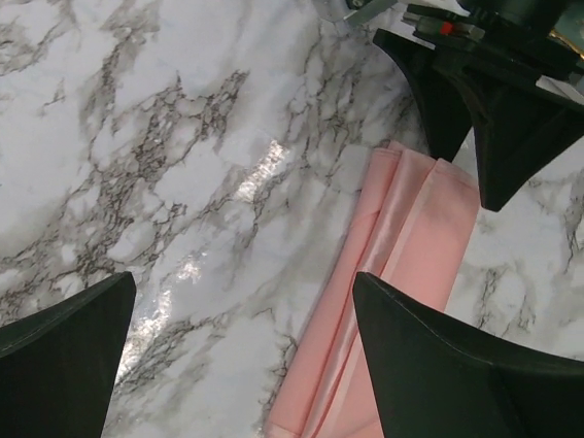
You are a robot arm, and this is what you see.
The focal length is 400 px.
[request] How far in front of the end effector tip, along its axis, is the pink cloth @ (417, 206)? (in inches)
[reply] Around 5.2 in
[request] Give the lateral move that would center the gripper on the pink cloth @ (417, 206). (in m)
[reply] 0.130 m to the right
